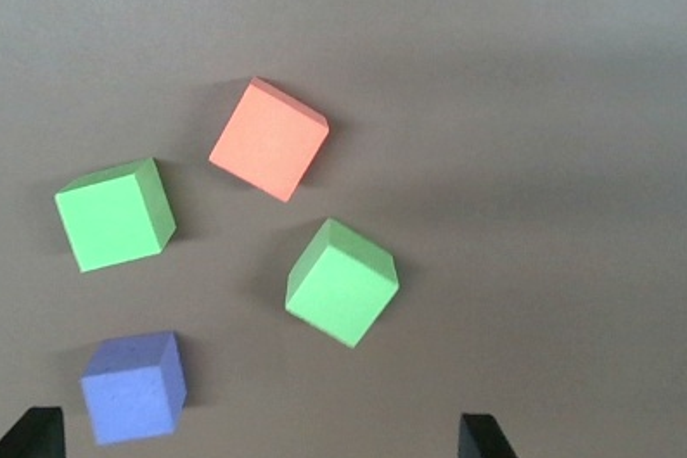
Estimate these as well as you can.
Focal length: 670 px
Prompt: With pixel rows counted downward from the top edge, which has the larger row number, the orange cube seen at (269, 139) or the green cubes? Format: JSON
Response: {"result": "the green cubes"}

Prompt: If you sort the green cubes and the orange cube seen at (269, 139) by negative x ascending, which is at index 0, the green cubes or the orange cube seen at (269, 139)? Format: JSON
Response: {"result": "the orange cube"}

Prompt: If a sideways scanning beam hits the orange cube seen at (269, 139) after the green cubes, is it travelling toward the left or right? Format: JSON
Response: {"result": "right"}

Prompt: Suppose the image is a map with north at the top. Is the green cubes north of the orange cube seen at (269, 139)? Format: JSON
Response: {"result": "no"}

